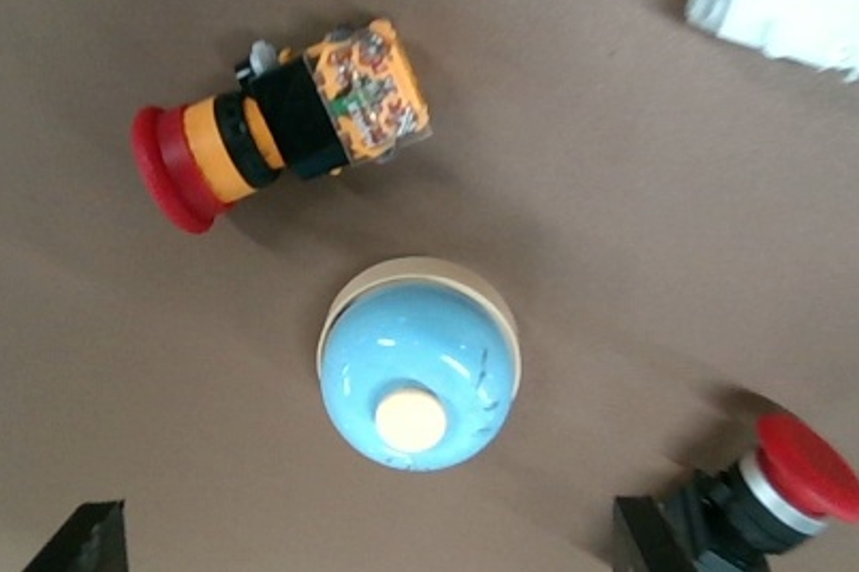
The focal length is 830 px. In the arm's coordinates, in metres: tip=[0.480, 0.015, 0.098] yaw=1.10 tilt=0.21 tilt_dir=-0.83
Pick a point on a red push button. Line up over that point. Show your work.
Red push button: pixel (785, 489)
Where the gripper would land: (401, 347)
Error right in the image ≈ 0.111 m
Error up in the image ≈ -0.043 m
Image right, in the arm's axes = (cos(yaw), sin(yaw)) = (cos(1.10), sin(1.10)) = (0.454, 0.891)
Image up, in the arm's axes = (-sin(yaw), cos(yaw)) = (-0.891, 0.454)
Move = error right · image right + error up · image up = 0.111 · (0.454, 0.891) + (-0.043) · (-0.891, 0.454) = (0.089, 0.079) m
Goal = tip + move = (0.480, 0.015) + (0.089, 0.079) = (0.569, 0.094) m
Distance to move = √(0.089² + 0.079²) = 0.119 m
Already lined up (within 0.02 m)? 0.119 ≥ 0.02, so no
